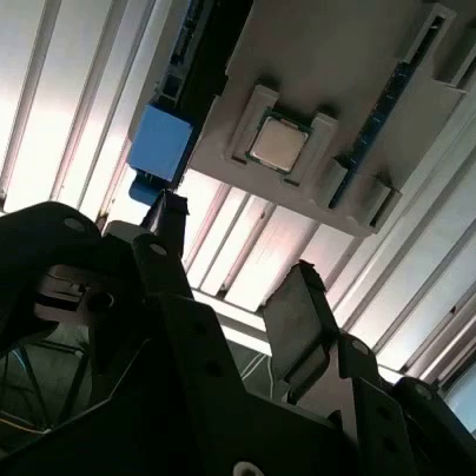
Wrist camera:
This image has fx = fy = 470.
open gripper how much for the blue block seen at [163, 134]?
2.0 cm.
